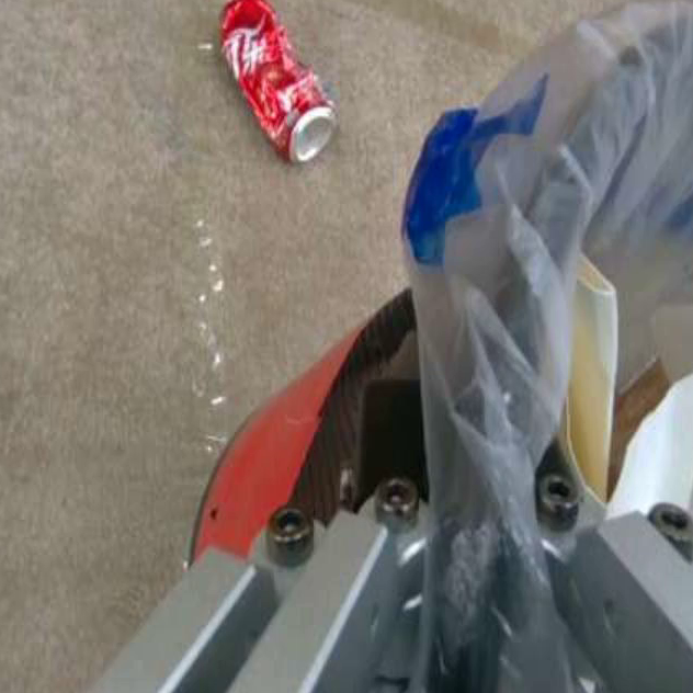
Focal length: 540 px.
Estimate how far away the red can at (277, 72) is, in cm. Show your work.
True size ≈ 6.1 cm
Edges: (242, 95), (298, 60)
Apparent size = √((298 − 242)² + (95 − 60)²) = 66 px
Depth = focal length × true size ÷ apparent size = 540 × 6.1 ÷ 66 = 49.9 cm
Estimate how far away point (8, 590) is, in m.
0.357
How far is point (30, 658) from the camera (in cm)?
35.3
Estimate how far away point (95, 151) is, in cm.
46.6
